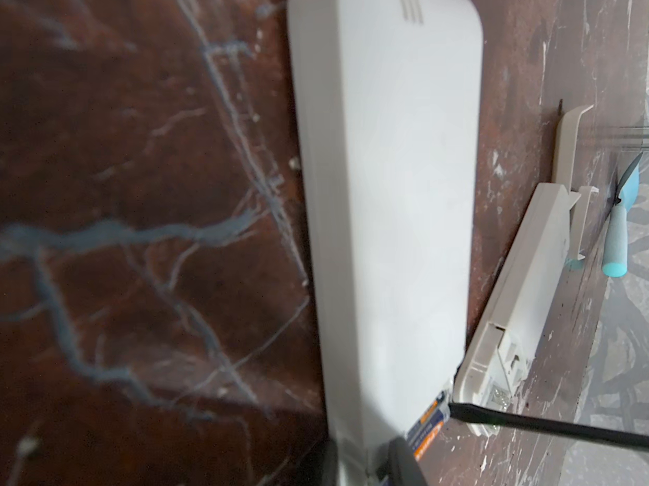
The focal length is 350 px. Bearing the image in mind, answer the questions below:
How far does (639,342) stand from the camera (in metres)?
0.571

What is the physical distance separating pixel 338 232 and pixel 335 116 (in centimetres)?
2.1

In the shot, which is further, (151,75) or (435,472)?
(435,472)

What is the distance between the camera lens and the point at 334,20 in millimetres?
60

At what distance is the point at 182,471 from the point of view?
0.067 metres

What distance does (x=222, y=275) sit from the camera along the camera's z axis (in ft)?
0.219

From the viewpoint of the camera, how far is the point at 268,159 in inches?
2.74

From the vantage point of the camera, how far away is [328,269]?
0.250ft

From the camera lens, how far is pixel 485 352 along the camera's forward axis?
0.148 meters

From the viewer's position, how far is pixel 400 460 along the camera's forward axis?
7.9 cm

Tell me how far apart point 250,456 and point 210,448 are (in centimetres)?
1.1

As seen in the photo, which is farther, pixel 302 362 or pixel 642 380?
pixel 642 380

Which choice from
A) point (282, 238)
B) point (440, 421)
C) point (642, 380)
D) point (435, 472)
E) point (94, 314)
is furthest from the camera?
point (642, 380)

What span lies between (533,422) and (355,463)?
0.069m

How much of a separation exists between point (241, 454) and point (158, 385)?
0.027 m

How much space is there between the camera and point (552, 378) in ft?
1.115

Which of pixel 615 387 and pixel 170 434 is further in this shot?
pixel 615 387

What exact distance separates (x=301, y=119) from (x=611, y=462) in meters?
0.801

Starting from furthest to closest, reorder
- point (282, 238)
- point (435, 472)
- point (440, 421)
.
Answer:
point (435, 472) → point (440, 421) → point (282, 238)

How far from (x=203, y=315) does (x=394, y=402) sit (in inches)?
2.02

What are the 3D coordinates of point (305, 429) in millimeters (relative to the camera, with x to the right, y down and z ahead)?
(-4, 45, 89)

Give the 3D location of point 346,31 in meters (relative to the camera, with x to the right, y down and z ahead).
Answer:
(0.004, -0.033, 0.060)

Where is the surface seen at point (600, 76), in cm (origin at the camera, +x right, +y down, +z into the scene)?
(22.1, -12.5, 26.4)
